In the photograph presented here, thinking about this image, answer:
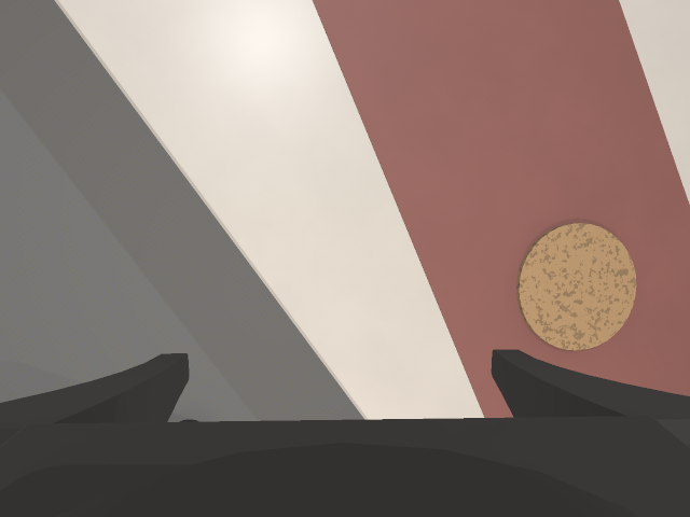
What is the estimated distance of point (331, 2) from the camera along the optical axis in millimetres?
323

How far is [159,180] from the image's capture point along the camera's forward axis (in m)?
1.002

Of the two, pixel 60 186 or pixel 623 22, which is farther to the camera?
pixel 60 186

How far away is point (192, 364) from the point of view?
102.9 centimetres

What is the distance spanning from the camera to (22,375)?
0.980m

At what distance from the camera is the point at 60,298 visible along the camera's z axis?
98.4 centimetres

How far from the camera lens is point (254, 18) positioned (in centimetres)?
31.7

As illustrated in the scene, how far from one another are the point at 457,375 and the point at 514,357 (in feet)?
0.756

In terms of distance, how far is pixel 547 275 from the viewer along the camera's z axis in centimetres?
35.2

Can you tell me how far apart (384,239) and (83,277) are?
0.843 meters

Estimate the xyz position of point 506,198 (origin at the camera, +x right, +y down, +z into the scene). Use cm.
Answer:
(11.0, -4.1, 34.8)

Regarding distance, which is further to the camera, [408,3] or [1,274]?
[1,274]

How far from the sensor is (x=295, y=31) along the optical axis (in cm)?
32.1

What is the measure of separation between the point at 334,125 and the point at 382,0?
0.283 feet

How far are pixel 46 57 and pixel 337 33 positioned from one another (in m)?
0.876

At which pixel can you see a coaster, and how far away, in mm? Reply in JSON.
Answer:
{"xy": [576, 287], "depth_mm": 355}

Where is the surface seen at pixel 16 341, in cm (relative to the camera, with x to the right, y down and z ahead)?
(-62.8, 16.0, 97.5)

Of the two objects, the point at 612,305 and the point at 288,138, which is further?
the point at 612,305
